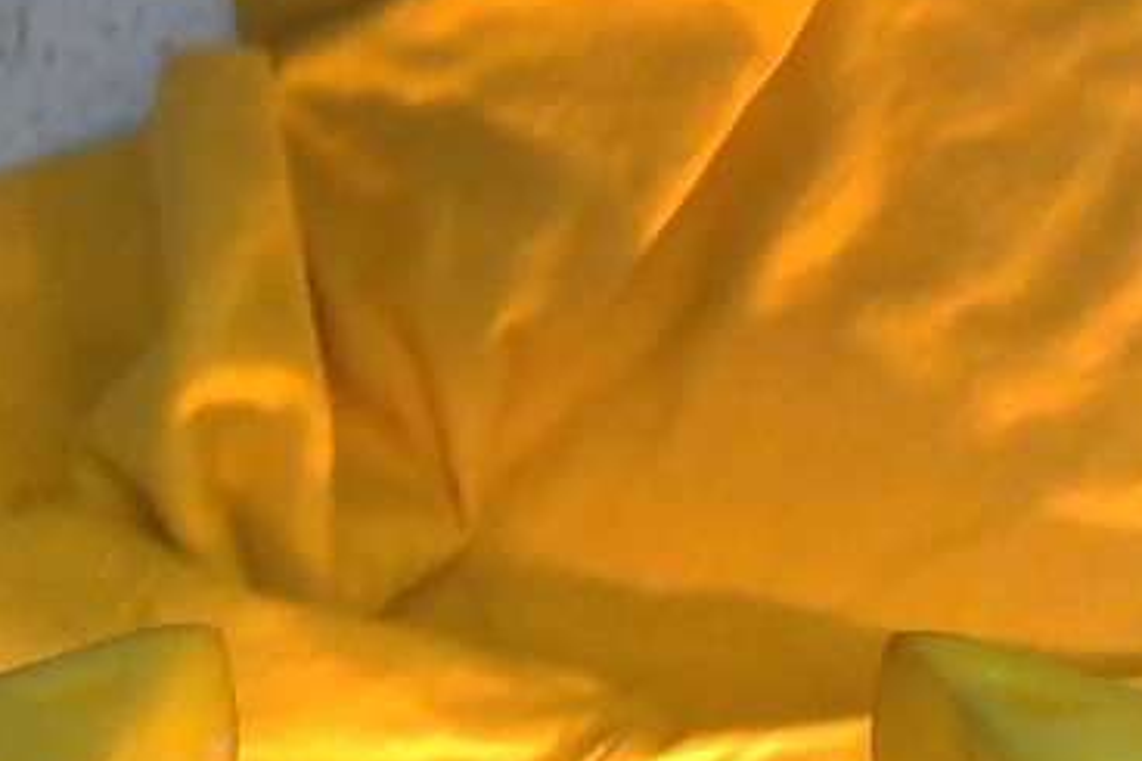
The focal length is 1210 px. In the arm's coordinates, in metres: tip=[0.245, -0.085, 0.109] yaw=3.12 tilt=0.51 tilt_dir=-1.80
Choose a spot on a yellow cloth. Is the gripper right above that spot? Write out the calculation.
Yellow cloth: at (647, 315)
Spot straight below the gripper: (484, 495)
Error right in the picture ≈ 0.025 m
Error up in the picture ≈ 0.028 m
Picture right, in the arm's axes = (cos(yaw), sin(yaw)) = (cos(3.12), sin(3.12)) = (-1.000, 0.022)
Picture up, in the arm's axes = (-sin(yaw), cos(yaw)) = (-0.022, -1.000)
Move = error right * picture right + error up * picture up = 0.025 * (-1.000, 0.022) + 0.028 * (-0.022, -1.000) = (-0.026, -0.027) m
Goal = tip + move = (0.245, -0.085) + (-0.026, -0.027) = (0.219, -0.112) m
Length of the move = sqrt((-0.026)^2 + (-0.027)^2) = 0.037 m
Lined up (within 0.02 m)? 0.037 >= 0.02, so no
